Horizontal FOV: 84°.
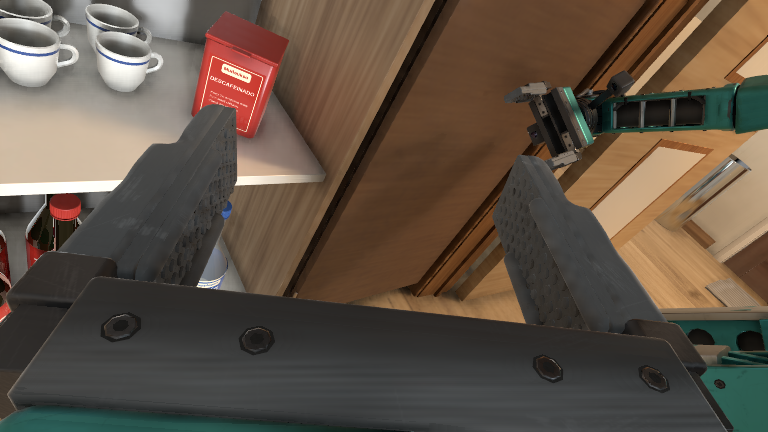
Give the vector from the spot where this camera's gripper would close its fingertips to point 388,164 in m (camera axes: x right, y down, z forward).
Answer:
(0.010, -0.062, 0.512)

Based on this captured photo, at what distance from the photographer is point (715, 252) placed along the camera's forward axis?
2.52 metres

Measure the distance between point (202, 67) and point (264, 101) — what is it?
8.6cm

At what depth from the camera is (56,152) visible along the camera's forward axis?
0.46 meters

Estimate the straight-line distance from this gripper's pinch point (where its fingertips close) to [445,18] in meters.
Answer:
0.42

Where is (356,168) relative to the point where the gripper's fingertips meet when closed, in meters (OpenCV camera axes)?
(-0.039, -0.056, 0.513)

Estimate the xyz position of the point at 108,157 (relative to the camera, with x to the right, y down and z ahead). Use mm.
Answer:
(-312, -66, 489)

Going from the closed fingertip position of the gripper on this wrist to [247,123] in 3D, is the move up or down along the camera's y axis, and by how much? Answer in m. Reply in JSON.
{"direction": "up", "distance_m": 0.113}

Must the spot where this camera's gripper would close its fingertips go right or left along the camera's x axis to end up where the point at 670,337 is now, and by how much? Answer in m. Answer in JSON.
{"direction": "right", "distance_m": 0.061}

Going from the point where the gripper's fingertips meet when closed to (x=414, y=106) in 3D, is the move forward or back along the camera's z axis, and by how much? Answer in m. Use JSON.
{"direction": "forward", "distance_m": 0.440}

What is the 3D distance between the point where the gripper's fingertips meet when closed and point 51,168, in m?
0.45

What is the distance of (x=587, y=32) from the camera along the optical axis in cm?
67.8

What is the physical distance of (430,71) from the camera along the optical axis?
557mm

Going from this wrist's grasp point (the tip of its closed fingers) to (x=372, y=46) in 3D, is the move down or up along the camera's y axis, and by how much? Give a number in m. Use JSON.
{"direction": "up", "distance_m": 0.199}

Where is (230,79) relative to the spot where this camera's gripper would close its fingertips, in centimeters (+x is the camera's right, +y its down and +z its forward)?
(-19.8, -16.2, 41.4)

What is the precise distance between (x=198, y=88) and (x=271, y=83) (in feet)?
0.32

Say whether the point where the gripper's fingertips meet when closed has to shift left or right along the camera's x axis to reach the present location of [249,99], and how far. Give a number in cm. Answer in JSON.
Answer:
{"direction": "left", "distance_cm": 17.9}

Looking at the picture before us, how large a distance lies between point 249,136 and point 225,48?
0.13 metres

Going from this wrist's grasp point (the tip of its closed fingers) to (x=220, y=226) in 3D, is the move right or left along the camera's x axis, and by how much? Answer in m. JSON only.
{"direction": "left", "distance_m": 0.045}

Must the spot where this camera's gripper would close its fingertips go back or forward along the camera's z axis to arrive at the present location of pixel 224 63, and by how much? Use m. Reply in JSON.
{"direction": "forward", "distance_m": 0.400}
